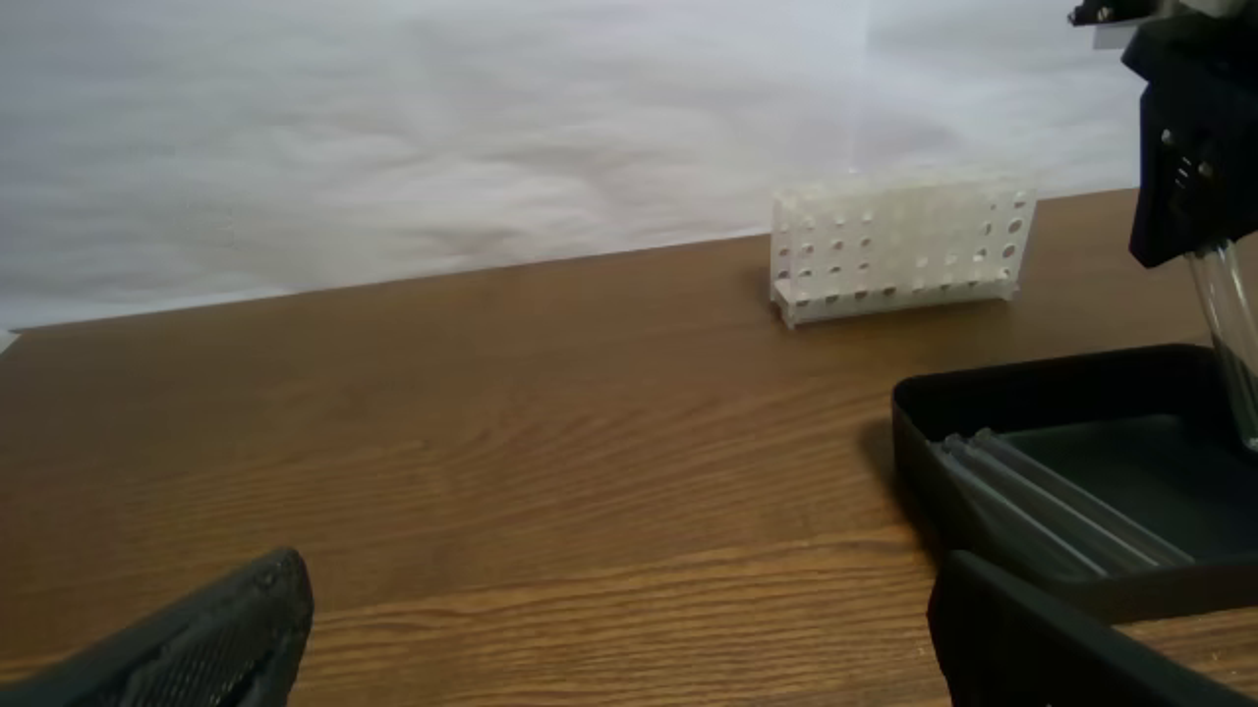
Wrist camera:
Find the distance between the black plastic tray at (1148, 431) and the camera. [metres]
~0.343 meters
